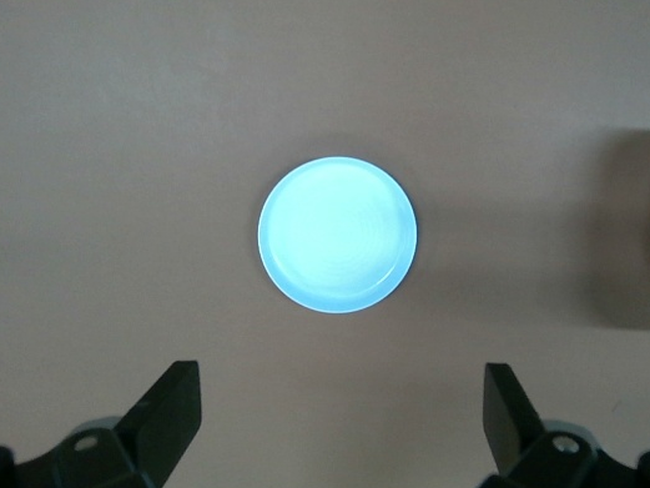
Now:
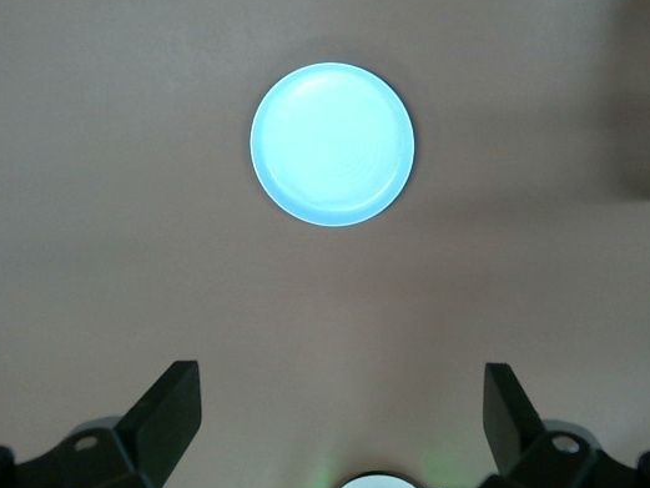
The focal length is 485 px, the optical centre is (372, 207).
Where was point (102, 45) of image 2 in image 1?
[133, 101]
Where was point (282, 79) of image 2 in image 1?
[303, 165]
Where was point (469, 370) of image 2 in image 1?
[430, 474]
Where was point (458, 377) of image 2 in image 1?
[418, 481]
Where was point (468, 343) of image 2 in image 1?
[433, 447]
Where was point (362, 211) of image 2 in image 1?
[355, 301]
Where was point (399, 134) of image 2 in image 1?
[402, 233]
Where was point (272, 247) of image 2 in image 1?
[257, 323]
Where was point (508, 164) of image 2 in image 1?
[496, 276]
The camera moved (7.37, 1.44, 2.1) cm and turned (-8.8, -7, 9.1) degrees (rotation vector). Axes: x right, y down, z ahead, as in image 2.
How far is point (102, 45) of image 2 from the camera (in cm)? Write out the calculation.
In image 1: (133, 101)
Lens distortion: small
With the camera's turn undone = (133, 101) rotated by (8.8, 7, -9.1) degrees = (176, 63)
Disparity in x = 176 - 102 = 74 px
Pixels from centre = 176 - 372 = -196 px
Depth = (focal length · move right - pixels from centre · move ahead) / disparity = (485 · 7.37 - (-196) · 2.1) / 74 = (3574.45 - (-411.6)) / 74 = 3986.05 / 74 = 53.9 cm
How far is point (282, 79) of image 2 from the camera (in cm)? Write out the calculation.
In image 1: (303, 165)
Lens distortion: small
With the camera's turn undone = (303, 165) rotated by (8.8, 7, -9.1) degrees = (350, 96)
Disparity in x = 350 - 282 = 68 px
Pixels from centre = 350 - 372 = -22 px
Depth = (focal length · move right - pixels from centre · move ahead) / disparity = (485 · 7.37 - (-22) · 2.1) / 68 = (3574.45 - (-46.2)) / 68 = 3620.65 / 68 = 53.2 cm
